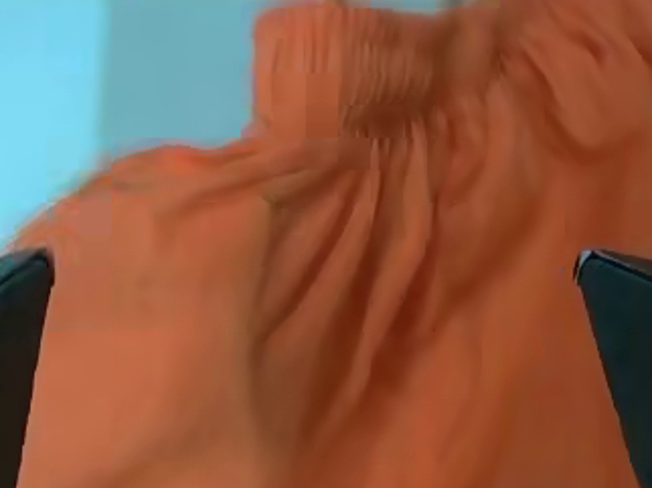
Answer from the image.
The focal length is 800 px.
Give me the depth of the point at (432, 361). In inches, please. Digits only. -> 10.6
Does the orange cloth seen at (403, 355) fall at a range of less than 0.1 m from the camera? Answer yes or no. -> no
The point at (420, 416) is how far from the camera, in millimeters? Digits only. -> 264
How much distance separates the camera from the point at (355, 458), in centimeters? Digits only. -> 26.5
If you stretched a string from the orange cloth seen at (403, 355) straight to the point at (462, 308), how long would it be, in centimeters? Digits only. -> 2.5
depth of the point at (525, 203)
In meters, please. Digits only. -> 0.278
